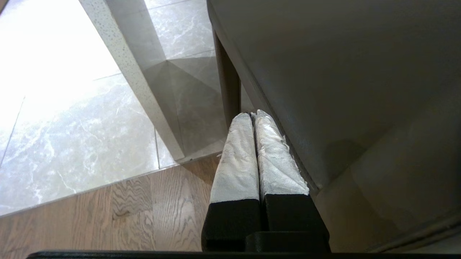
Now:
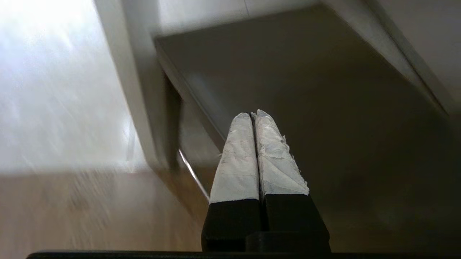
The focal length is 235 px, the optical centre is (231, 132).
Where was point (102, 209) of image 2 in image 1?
[142, 213]
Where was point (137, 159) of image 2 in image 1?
[165, 160]
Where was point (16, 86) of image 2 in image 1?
[47, 125]
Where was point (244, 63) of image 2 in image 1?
out of view
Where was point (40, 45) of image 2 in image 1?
[60, 87]
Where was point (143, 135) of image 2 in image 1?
[161, 128]
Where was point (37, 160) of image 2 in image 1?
[76, 183]
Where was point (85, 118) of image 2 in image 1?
[110, 136]
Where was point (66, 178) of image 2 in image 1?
[104, 192]
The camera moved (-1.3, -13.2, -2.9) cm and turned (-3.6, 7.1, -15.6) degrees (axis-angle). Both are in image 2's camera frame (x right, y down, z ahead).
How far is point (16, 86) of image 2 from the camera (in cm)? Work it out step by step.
Same point in image 1: (47, 125)
Lens distortion: small
With the camera's turn undone = (47, 125) rotated by (3.6, -7.1, 15.6) degrees = (5, 49)
Shift in y = 49 - 86 = -37 px
Pixels from centre = 49 - 132 = -83 px
Depth = (focal length * move down - pixels from centre * move ahead) / shift = (235 * (-13.2) - (-83) * (-2.9)) / (-37) = (-3102 - 240.7) / (-37) = -3342.7 / (-37) = 90.3 cm
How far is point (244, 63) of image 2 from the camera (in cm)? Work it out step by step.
Same point in image 1: out of view, so can't triangulate
Estimated depth ~ 38.0 cm
